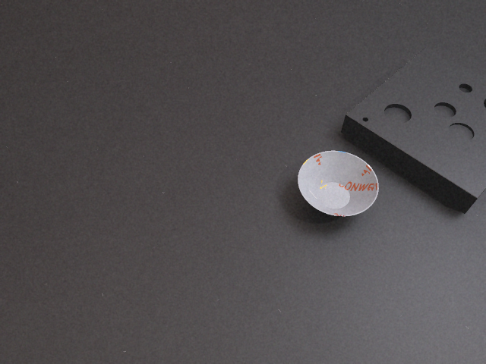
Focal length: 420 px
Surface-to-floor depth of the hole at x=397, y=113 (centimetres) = 0.6
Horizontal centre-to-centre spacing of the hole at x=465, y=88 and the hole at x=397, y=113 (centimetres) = 10.4
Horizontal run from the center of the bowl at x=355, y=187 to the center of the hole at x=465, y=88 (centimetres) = 23.0
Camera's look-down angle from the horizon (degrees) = 55
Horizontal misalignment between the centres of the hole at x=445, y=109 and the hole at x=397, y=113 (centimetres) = 5.9
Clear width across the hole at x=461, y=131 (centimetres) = 2.9
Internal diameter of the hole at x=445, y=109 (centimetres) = 2.6
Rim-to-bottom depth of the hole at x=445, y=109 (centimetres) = 0.6
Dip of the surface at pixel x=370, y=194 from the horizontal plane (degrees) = 49
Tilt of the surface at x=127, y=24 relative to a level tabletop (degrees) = 0
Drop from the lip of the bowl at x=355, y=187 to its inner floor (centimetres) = 2.7
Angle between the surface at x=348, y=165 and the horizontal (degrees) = 48
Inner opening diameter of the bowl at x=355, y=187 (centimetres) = 8.5
